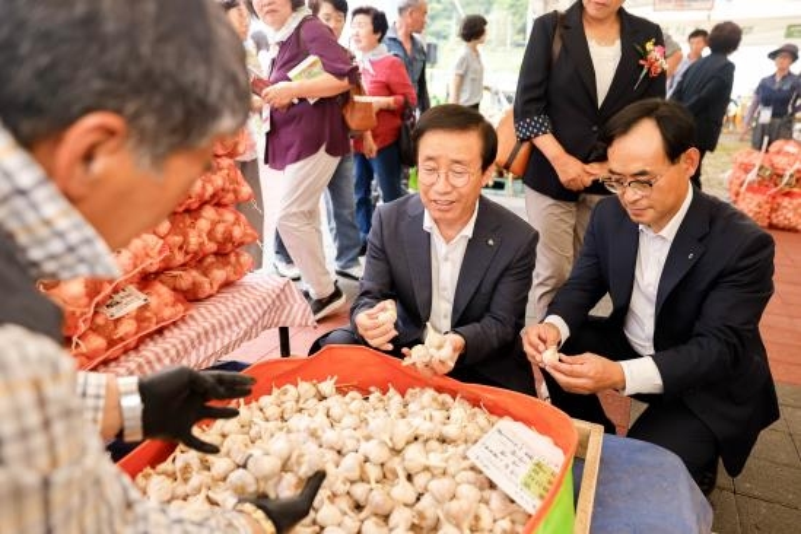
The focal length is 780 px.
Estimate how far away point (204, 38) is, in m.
0.973
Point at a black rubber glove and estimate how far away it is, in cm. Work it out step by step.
Pixel: (187, 401)
Edges: (142, 416), (254, 381)
Size in the image = sqrt((254 - 142)^2 + (416 - 381)^2) = 117 px
Real size ≈ 21.1 cm
Distance from the camera = focal length * real size / size in the image = 780 * 21.1 / 117 = 140.7 cm
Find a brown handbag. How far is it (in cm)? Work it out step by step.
Pixel: (505, 127)
Edges: (504, 169), (562, 13)
Size in the image = sqrt((562 - 504)^2 + (169 - 13)^2) = 166 px
Real size ≈ 61.1 cm
Distance from the camera = focal length * real size / size in the image = 780 * 61.1 / 166 = 287.1 cm
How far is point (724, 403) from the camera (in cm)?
201.8
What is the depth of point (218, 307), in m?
2.218
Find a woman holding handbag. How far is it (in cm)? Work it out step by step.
Pixel: (388, 114)
Edges: (365, 240), (377, 9)
Size in the image = sqrt((377 - 365)^2 + (240 - 9)^2) = 231 px
Real size ≈ 123.6 cm
Distance from the camera = focal length * real size / size in the image = 780 * 123.6 / 231 = 417.4 cm
